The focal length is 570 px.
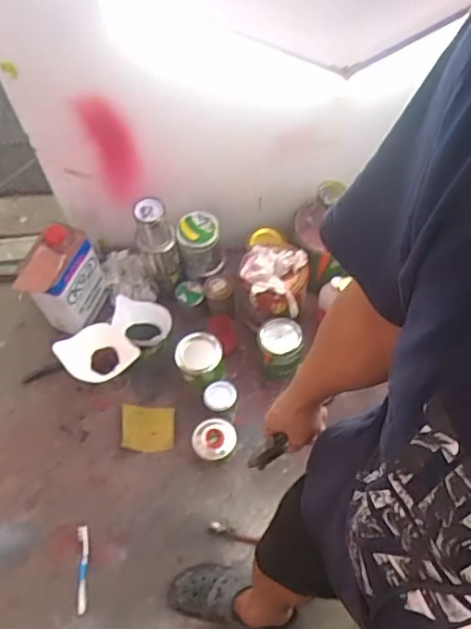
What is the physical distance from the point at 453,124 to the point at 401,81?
1.158 meters

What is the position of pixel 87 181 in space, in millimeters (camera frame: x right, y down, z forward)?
(-349, -302, 1449)

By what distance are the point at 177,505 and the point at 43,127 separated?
2.828 ft

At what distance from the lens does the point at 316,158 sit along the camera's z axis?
4.811ft

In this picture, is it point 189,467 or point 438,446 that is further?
point 189,467

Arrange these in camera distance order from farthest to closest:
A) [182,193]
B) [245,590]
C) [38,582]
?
[182,193], [38,582], [245,590]

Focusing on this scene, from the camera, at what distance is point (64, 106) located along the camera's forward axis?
1186 mm

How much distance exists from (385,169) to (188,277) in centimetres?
116.8

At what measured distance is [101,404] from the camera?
1.440 metres

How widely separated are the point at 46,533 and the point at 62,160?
851 mm

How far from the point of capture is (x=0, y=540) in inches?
49.69

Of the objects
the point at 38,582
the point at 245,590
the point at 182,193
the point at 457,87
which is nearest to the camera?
the point at 457,87

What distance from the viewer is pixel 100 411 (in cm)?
143.2

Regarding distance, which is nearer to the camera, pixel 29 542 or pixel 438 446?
pixel 438 446

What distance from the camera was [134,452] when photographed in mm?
1370

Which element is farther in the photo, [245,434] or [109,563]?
[245,434]

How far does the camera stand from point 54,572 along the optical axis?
1.244m

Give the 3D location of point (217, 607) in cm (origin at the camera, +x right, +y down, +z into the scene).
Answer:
(-3.6, 60.5, 109.7)

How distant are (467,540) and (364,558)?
0.503 ft

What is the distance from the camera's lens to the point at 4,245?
168.5cm

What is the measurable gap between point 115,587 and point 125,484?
243 mm

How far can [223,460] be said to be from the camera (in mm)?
1334

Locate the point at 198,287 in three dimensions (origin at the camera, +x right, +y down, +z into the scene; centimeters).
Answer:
(-9.0, -5.5, 148.6)
